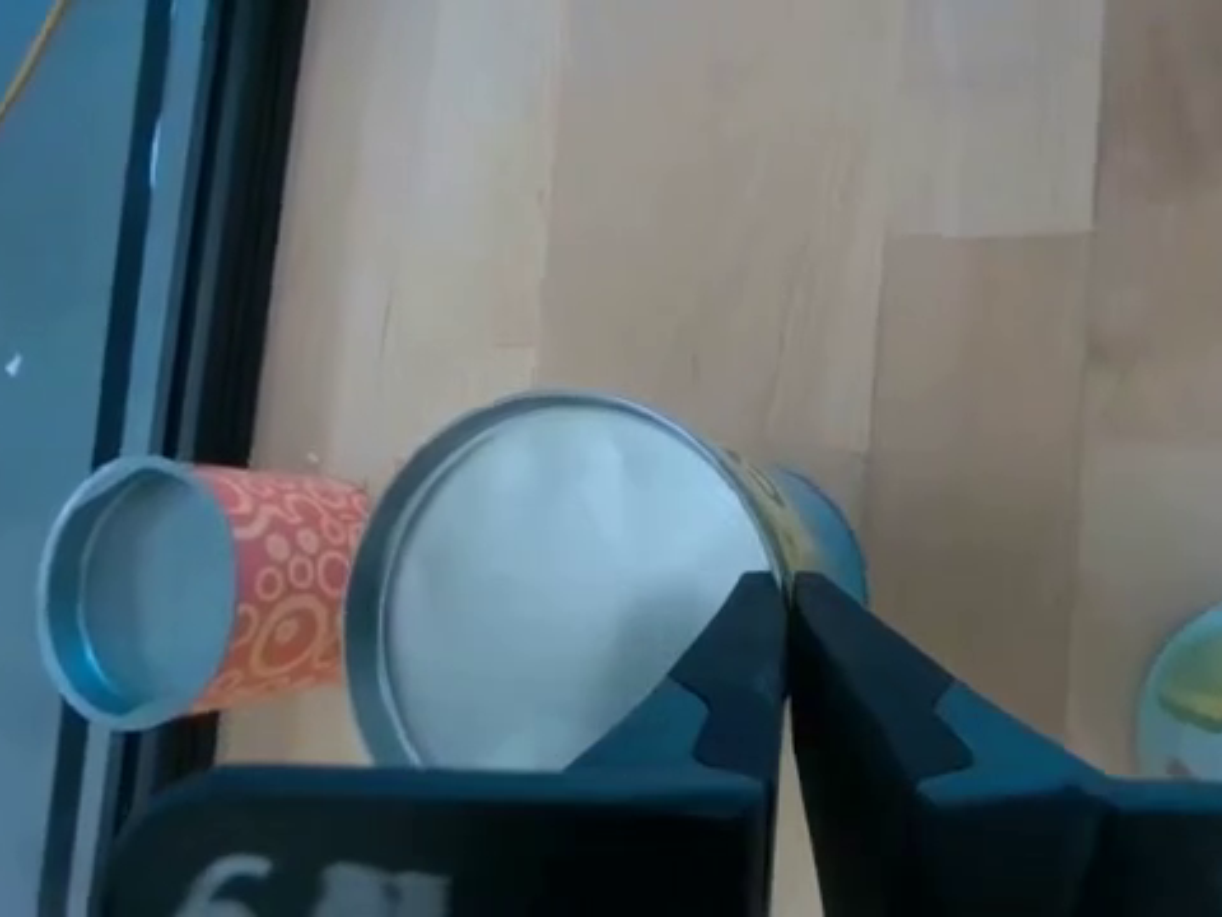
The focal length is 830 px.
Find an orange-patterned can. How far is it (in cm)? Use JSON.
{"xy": [197, 559], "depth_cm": 19.4}
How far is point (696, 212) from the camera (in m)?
0.219
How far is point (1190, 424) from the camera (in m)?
0.178
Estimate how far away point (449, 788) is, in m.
0.035
